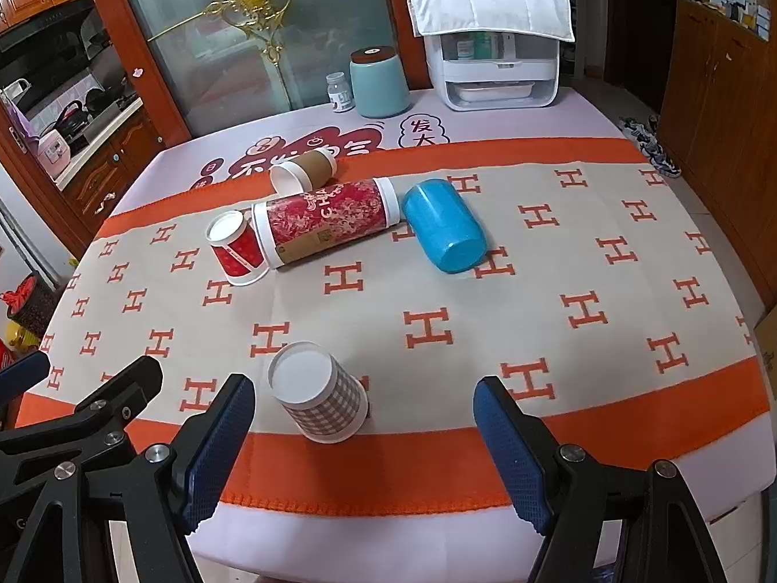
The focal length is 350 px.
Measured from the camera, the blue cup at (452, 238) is 14 inches away.
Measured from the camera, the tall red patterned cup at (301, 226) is 15 inches away.
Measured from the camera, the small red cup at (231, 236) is 15 inches away.
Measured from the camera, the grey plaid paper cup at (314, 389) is 10 inches away.
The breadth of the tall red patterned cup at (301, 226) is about 3 inches.
